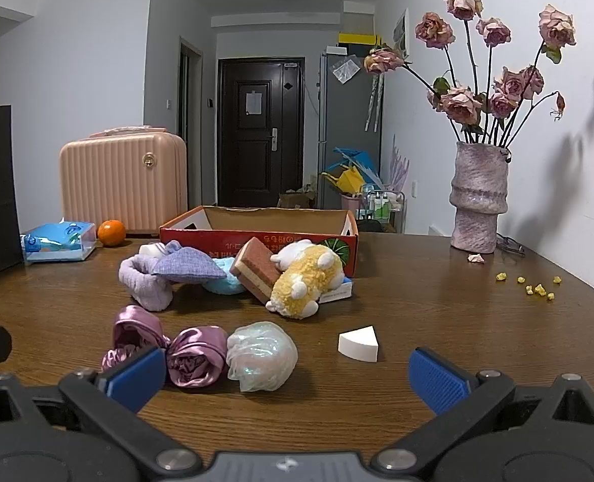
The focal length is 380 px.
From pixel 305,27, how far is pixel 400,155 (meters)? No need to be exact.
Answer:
I'd say 3.11 m.
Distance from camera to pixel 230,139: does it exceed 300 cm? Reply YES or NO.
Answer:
YES.
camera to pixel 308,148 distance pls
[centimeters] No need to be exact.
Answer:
Pixel 308,148 sits about 500 cm away.
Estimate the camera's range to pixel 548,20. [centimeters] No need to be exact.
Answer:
Estimated at 47 cm.
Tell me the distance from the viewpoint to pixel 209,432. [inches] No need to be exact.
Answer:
It's 10 in away.
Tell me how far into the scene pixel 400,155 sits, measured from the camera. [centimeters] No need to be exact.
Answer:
Maybe 247 cm.
